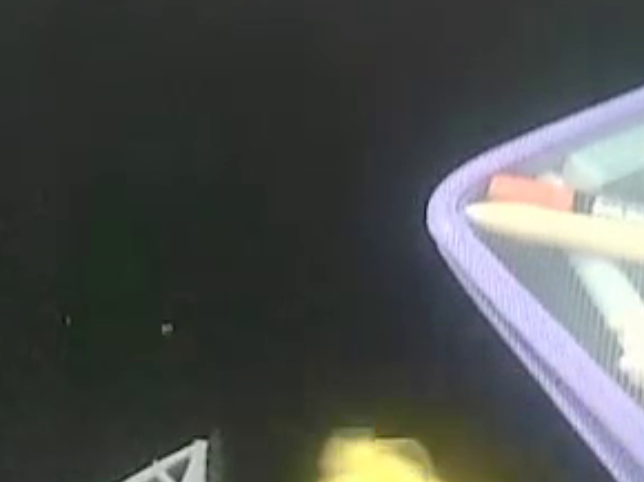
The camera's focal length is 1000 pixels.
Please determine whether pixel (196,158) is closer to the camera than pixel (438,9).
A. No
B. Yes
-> B. Yes
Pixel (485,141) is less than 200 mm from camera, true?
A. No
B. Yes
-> A. No
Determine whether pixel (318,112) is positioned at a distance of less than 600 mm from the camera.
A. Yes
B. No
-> A. Yes
